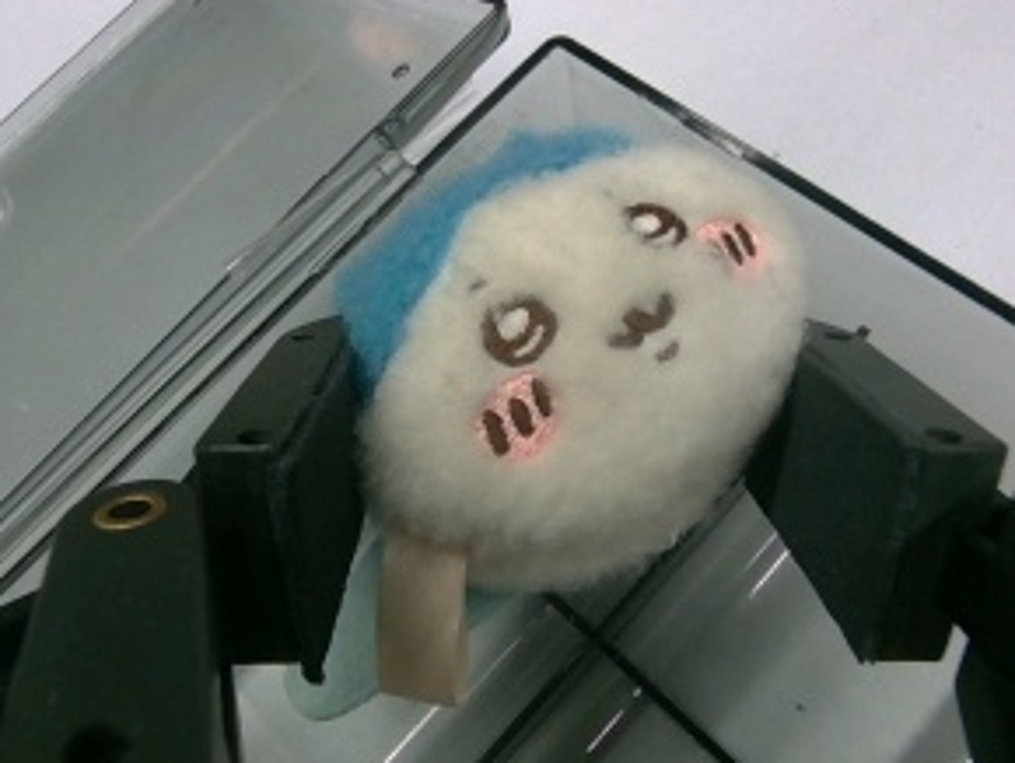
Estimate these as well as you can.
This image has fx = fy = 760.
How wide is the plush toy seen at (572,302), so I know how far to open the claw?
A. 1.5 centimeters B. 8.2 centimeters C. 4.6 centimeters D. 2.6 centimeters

C

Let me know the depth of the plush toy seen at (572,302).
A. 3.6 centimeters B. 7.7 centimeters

B

